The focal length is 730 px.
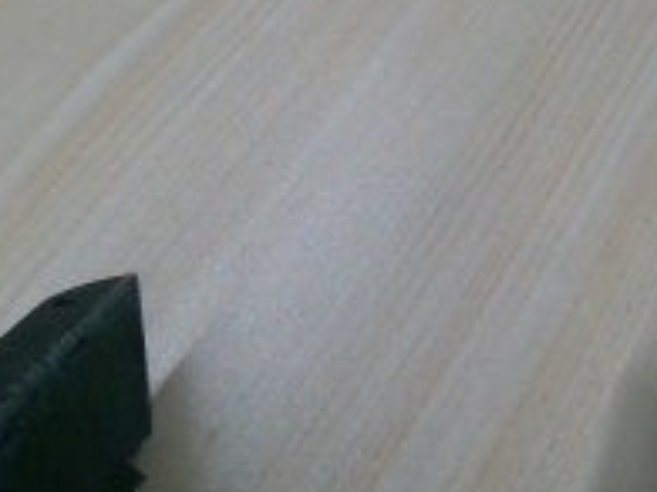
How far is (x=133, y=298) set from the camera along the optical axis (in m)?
0.088

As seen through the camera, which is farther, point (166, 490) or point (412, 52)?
point (412, 52)

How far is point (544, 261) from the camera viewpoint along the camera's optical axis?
116 mm

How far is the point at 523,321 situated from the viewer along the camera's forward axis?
0.111 meters

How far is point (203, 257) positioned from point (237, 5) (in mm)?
57

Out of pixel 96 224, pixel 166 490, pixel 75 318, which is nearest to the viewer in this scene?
pixel 75 318

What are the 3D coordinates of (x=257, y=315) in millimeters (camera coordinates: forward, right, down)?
(113, -11, 11)

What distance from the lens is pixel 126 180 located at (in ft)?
0.415

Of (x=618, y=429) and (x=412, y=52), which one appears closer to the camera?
(x=618, y=429)

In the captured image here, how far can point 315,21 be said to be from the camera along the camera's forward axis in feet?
0.473

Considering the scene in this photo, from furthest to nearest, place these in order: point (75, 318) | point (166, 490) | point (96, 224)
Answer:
point (96, 224)
point (166, 490)
point (75, 318)

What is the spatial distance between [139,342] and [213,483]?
2.6 cm

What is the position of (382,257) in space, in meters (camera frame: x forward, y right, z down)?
(0.117, 0.009, 0.002)

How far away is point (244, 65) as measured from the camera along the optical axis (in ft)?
0.456

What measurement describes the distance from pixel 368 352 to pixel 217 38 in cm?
7.0

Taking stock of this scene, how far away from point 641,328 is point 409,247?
0.125 ft

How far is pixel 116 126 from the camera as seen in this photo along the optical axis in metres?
0.133

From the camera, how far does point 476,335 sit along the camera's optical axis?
0.110 metres

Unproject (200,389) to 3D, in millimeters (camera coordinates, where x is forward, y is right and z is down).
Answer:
(107, -19, 21)

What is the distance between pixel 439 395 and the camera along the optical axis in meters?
0.105

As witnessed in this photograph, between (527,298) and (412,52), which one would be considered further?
(412,52)

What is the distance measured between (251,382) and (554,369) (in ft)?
0.148
